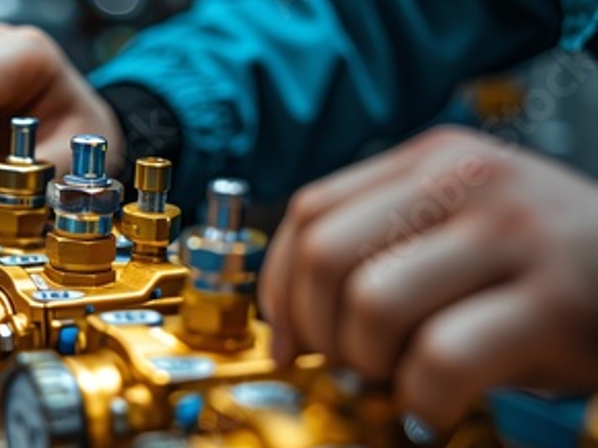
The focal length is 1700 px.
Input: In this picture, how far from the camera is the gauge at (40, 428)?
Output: 583 mm
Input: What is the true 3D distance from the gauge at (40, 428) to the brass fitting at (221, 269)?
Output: 84 mm
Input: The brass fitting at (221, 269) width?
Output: 26 mm
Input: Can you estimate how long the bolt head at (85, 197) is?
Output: 29 mm
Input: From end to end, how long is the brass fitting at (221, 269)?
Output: 59 mm
